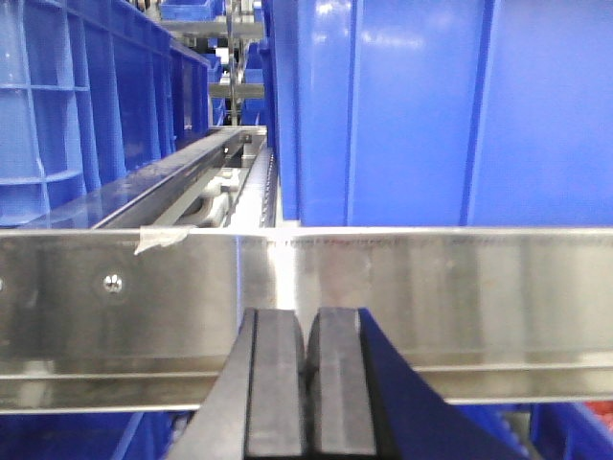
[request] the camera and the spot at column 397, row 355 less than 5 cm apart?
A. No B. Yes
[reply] A. No
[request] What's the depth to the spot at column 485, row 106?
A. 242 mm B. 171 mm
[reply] A. 242 mm
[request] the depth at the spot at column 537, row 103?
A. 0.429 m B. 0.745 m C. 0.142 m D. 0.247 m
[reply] D. 0.247 m
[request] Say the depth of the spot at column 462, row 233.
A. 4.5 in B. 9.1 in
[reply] B. 9.1 in
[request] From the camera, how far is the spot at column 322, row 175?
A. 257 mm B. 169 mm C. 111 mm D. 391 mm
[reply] A. 257 mm
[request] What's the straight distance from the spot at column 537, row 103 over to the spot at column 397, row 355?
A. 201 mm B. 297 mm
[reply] A. 201 mm
